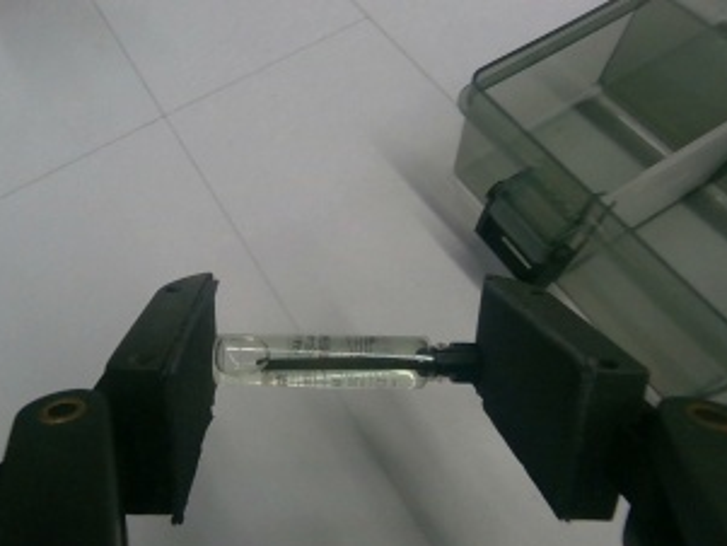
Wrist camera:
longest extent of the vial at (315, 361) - 36 mm.
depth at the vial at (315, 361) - 85 mm.
